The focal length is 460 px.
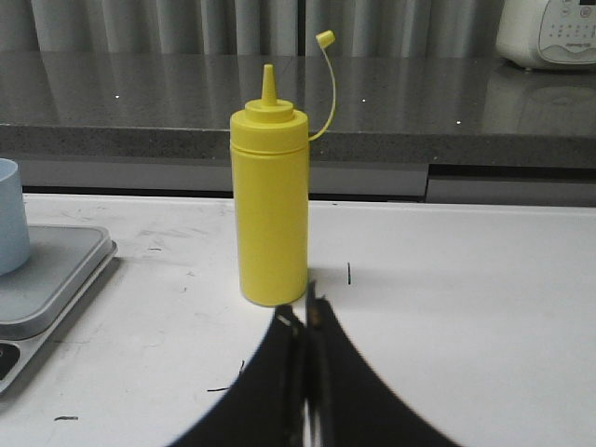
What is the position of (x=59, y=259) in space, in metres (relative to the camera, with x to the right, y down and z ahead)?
(-0.209, 0.041, 0.409)

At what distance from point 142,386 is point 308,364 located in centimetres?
27.4

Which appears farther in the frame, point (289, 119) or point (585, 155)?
point (585, 155)

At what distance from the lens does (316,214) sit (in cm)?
55.9

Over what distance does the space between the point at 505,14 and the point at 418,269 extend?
0.70 m

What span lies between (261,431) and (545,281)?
0.44 meters

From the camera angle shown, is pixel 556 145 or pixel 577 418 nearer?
pixel 577 418

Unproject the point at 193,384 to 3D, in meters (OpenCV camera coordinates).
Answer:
(-0.072, 0.122, 0.328)

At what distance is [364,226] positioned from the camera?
530mm

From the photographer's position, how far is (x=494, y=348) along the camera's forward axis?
358 millimetres

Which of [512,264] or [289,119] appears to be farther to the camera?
[512,264]

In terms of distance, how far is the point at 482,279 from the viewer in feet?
1.44

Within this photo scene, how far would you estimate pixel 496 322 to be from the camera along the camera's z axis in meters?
0.38

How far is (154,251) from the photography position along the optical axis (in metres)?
0.49

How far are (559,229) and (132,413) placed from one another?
47.4 centimetres

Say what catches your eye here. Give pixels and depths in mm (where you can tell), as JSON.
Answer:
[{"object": "white appliance", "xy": [549, 32], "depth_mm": 826}, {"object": "seasoning bottle", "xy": [271, 217], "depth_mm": 360}, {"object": "cup", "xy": [11, 217]}, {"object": "scale", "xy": [47, 280], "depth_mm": 382}]

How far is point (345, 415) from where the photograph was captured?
0.222 ft

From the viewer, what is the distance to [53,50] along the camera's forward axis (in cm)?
105.8
